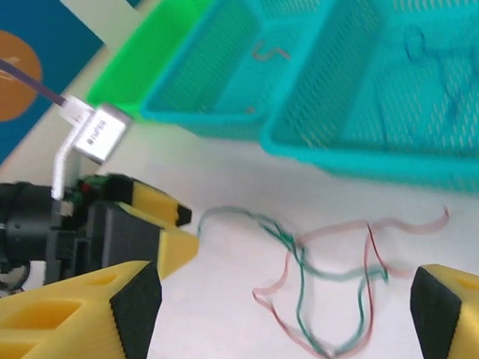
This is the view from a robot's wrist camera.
estimated depth of the teal basket at pixel (428,79) = 45.7 cm
the teal basket at pixel (428,79) side relative to gripper (left/right) = Right
